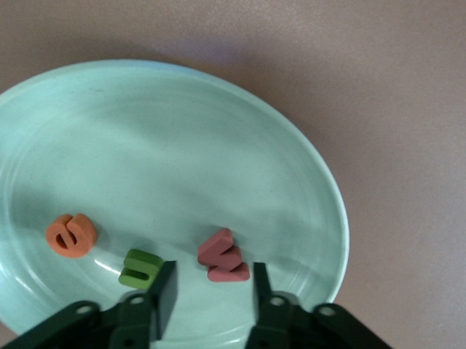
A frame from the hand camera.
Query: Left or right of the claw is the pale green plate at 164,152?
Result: Left
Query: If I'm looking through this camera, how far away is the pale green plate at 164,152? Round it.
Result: 14 centimeters
